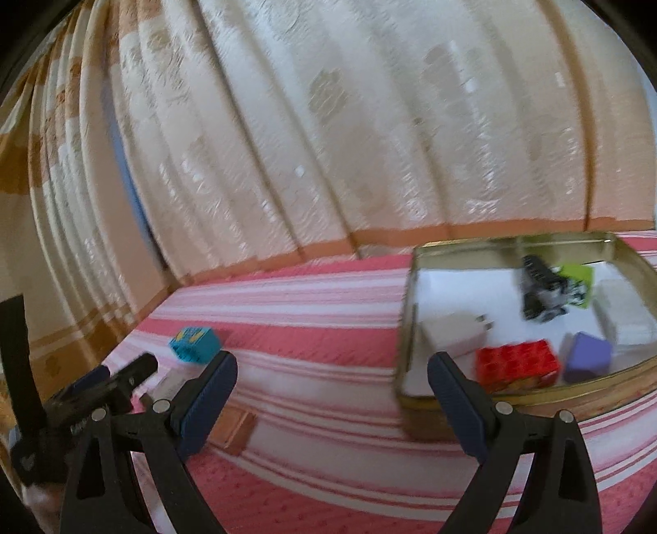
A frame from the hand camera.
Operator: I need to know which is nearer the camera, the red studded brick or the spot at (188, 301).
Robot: The red studded brick.
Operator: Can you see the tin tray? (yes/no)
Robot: Yes.
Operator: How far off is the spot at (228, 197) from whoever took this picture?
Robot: 16.0in.
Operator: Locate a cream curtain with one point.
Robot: (329, 144)
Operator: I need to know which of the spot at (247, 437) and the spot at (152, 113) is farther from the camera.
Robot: The spot at (152, 113).
